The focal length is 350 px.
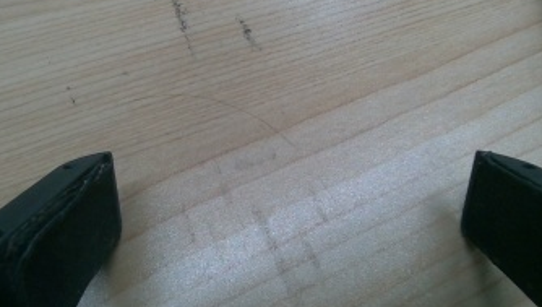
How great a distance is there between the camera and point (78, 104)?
0.367ft

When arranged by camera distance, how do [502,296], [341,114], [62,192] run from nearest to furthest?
[62,192] < [502,296] < [341,114]

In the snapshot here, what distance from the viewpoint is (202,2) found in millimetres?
132

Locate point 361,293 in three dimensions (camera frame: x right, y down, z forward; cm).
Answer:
(2.3, 3.5, 9.1)

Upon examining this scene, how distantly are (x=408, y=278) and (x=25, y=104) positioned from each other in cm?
12.7

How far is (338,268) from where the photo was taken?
0.09 metres

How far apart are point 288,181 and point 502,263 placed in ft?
0.18

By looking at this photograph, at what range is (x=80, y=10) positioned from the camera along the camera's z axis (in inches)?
5.08

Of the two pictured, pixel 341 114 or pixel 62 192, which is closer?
pixel 62 192

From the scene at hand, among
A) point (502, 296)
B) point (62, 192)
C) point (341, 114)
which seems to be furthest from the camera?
point (341, 114)

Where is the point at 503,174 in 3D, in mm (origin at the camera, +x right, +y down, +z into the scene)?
(48, 4, 75)

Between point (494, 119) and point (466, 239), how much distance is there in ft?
0.14

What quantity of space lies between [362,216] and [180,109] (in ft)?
0.21

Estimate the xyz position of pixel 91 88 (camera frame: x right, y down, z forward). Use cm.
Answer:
(-6.0, -2.2, 11.5)

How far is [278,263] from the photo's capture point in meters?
0.09

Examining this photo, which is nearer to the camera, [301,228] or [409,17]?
[301,228]

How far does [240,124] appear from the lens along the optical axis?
111 mm

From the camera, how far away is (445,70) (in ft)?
0.40

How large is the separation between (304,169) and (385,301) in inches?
1.58

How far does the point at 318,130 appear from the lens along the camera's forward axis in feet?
0.36

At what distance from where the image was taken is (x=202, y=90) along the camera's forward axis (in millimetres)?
116

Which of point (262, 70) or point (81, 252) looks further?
point (262, 70)

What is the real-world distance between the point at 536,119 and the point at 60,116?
15.2 centimetres
